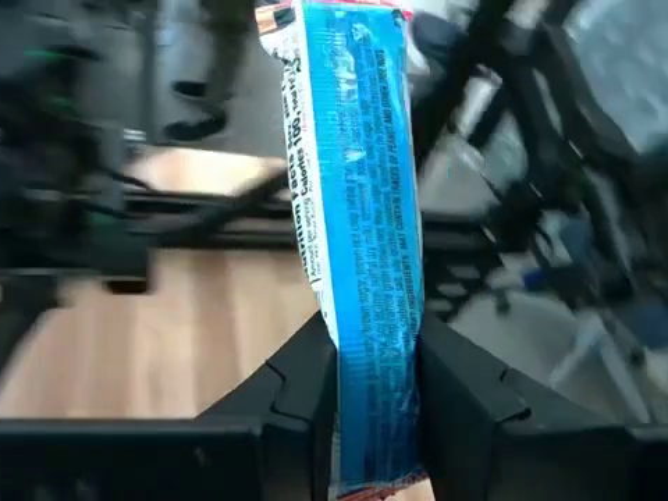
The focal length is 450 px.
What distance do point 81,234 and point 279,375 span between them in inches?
9.83

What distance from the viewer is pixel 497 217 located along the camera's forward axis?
27.44 inches

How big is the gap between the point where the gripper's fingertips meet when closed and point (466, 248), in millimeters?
584

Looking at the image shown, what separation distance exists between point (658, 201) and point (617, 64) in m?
1.864

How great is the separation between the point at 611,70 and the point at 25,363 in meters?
2.371

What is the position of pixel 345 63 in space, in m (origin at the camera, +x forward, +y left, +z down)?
(0.100, -0.003, -0.042)

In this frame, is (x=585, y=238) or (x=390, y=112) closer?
(x=390, y=112)

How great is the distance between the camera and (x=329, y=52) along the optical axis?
10.0cm

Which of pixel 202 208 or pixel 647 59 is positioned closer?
pixel 202 208

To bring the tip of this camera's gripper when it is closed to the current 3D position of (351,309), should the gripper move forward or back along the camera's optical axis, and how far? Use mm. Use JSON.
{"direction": "back", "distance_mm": 20}

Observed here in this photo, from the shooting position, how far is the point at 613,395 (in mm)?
1718

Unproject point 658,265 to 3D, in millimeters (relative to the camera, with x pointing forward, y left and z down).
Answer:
(496, -364, 16)

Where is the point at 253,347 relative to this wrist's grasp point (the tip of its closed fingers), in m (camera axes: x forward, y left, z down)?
(0.348, 0.092, 0.078)

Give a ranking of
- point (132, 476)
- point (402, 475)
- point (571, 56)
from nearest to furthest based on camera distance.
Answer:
point (132, 476)
point (402, 475)
point (571, 56)

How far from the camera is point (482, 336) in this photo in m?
1.732

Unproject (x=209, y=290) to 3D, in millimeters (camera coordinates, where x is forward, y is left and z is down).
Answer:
(486, 134, 43)

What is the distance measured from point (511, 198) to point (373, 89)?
0.623 metres

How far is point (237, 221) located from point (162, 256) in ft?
0.308

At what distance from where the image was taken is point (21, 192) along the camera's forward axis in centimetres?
24.5

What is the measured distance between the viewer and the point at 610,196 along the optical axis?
533 millimetres

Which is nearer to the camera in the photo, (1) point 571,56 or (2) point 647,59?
(1) point 571,56

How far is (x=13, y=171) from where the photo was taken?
0.236 metres

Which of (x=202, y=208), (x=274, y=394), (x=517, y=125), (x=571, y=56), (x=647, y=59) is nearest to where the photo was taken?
(x=274, y=394)

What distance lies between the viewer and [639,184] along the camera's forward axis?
0.512m

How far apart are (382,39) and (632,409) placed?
6.717 ft

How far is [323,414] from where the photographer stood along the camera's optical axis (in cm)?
6.6

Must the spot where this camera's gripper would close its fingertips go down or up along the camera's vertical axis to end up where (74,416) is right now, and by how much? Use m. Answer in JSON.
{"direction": "down", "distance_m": 0.115}
